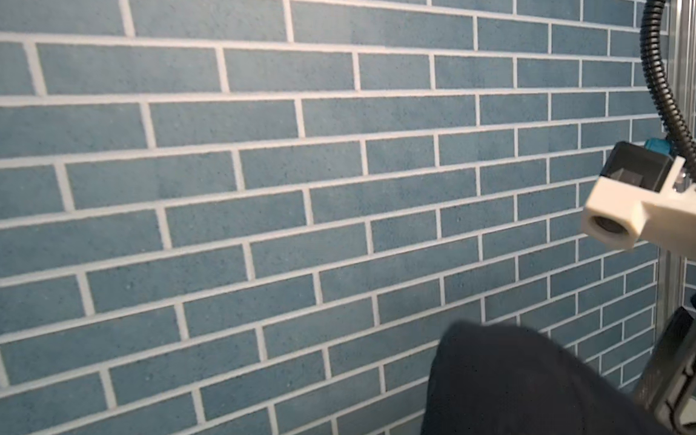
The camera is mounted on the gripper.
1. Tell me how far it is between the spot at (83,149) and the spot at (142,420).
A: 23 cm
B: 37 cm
A
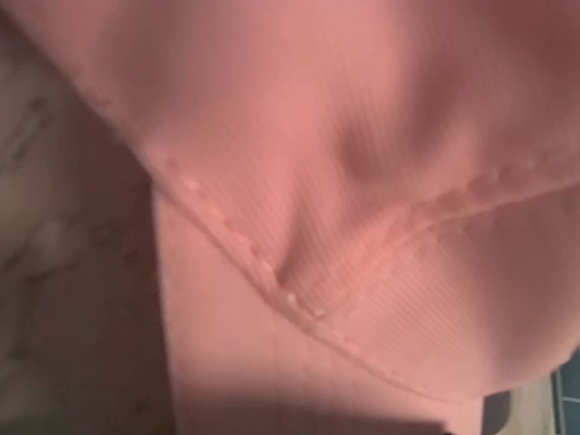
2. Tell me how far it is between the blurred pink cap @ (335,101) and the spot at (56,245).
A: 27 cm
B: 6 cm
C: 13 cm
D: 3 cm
B
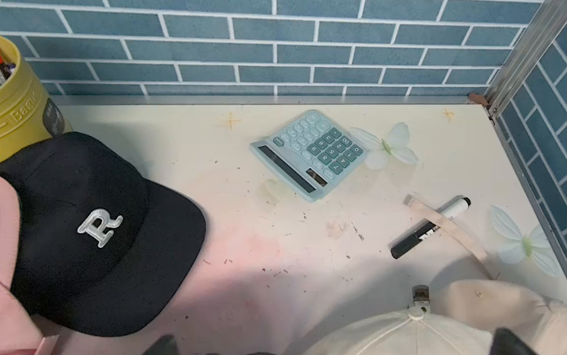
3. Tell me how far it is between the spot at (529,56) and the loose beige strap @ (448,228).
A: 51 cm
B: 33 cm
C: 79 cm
B
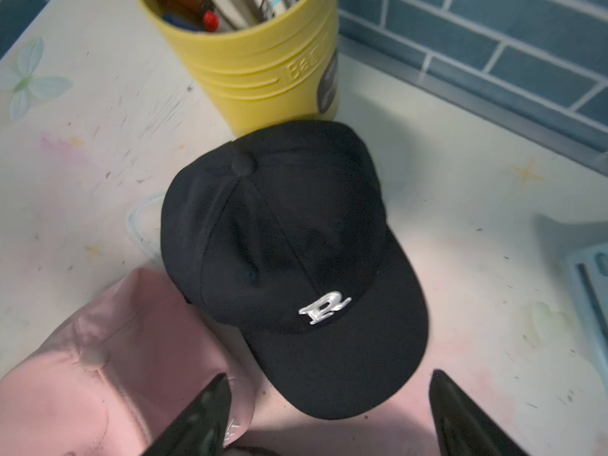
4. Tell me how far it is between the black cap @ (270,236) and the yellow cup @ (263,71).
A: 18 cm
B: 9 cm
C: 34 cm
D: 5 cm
B
